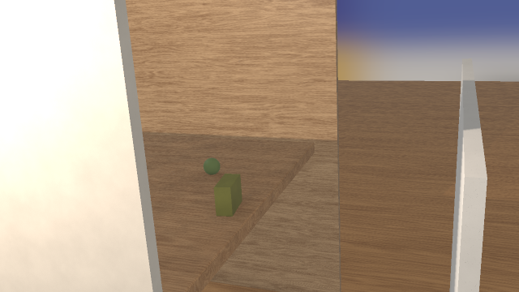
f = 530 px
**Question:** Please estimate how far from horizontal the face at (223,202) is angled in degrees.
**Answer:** 90

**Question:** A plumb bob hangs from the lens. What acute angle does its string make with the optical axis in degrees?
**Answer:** 73

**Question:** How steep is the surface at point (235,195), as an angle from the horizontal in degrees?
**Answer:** 90

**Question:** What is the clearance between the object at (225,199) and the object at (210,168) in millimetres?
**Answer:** 142

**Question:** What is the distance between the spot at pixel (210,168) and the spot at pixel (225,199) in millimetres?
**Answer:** 217

